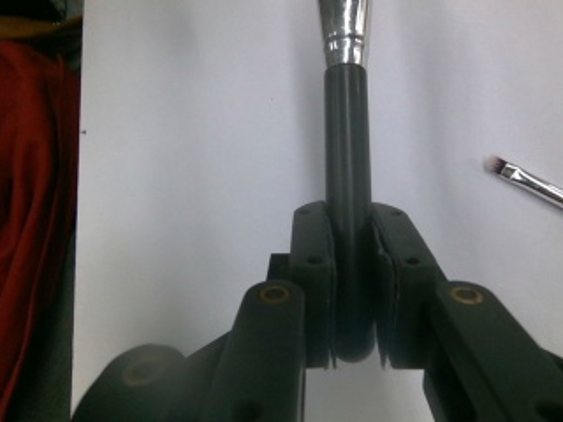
1. Give me the range from the camera to the makeup brush at (x=347, y=132). Roughly is fine. Write numbers in words.
Nine centimetres.
2. Depth of the red sleeve at (x=0, y=238) from the viewer? Roughly is fine. Write numbers in words.
Twenty-two centimetres.
3. Is the spot at (x=233, y=71) farther from the camera than the spot at (x=23, y=162)? Answer yes or no.
No.
4. How far away from the viewer does the spot at (x=231, y=90) sit? Roughly is fine. Write numbers in words.
Eighteen centimetres.
